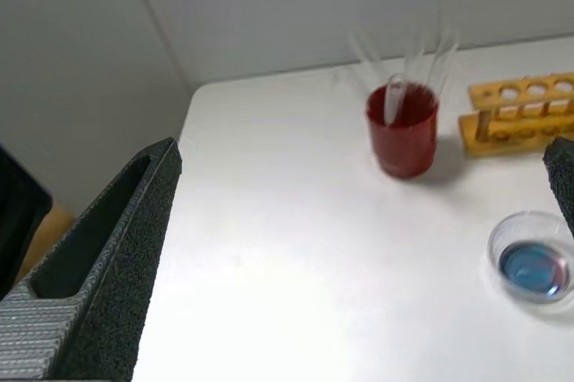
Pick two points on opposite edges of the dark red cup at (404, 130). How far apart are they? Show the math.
Physical span ≈ 7.1 cm
Opposite edges: (369, 130), (435, 130)
Span in the image = 435 - 369 = 66 px
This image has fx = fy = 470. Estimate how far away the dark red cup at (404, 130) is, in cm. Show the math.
Distance from the camera = focal length × physical span / span in the image = 470 × 7.1 / 66 = 50.6 cm
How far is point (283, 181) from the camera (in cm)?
59.6
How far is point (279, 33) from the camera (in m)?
0.704
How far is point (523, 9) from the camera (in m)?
0.659
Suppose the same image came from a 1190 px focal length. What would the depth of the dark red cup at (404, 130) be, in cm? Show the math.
Distance from the camera = focal length × physical span / span in the image = 1190 × 7.1 / 66 = 128.0 cm
